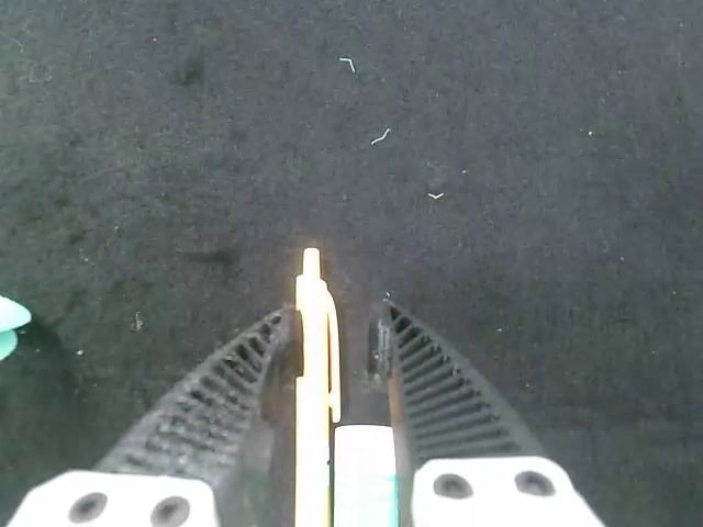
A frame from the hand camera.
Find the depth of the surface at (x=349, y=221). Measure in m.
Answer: 0.19m
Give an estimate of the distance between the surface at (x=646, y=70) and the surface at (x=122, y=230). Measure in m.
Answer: 0.21m
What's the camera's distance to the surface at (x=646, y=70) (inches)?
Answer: 8in
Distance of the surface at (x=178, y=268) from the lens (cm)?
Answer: 18cm
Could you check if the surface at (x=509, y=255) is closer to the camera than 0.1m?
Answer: no
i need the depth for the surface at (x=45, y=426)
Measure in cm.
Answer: 17cm
